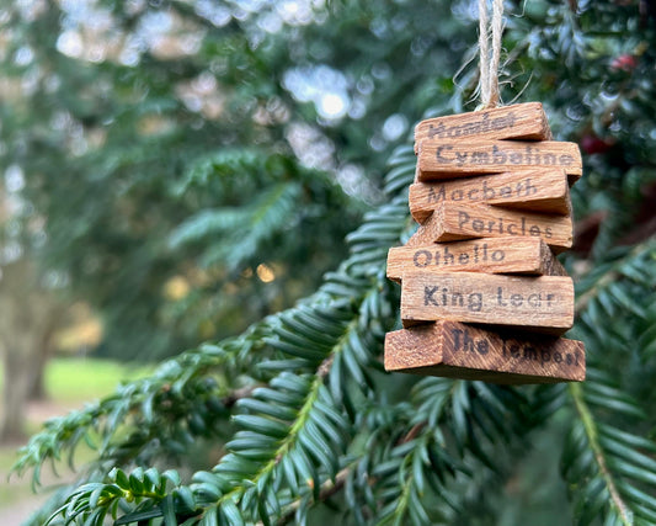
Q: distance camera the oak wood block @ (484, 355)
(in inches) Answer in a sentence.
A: The z-distance from the camera to the oak wood block @ (484, 355) is 8.7 in.
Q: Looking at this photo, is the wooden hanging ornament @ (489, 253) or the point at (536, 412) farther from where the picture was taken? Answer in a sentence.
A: Of the wooden hanging ornament @ (489, 253) and the point at (536, 412), the more remote from the camera is the point at (536, 412).
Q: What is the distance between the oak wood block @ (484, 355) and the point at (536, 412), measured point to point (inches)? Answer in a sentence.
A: The vector from the oak wood block @ (484, 355) to the point at (536, 412) has a length of 3.3 in.
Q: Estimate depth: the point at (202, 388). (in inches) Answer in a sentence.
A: The point at (202, 388) has a depth from the camera of 11.3 in.
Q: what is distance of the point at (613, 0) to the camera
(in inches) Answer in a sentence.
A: Seen from the camera, the point at (613, 0) lies at a depth of 12.4 in.
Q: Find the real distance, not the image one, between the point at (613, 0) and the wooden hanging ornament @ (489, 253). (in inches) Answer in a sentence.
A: The vector from the point at (613, 0) to the wooden hanging ornament @ (489, 253) has a length of 5.2 in.
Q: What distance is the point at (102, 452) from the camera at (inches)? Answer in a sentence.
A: From the lens, the point at (102, 452) is about 10.9 in away.
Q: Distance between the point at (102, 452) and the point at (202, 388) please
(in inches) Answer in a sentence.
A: The real-world distance between the point at (102, 452) and the point at (202, 388) is approximately 1.3 in.
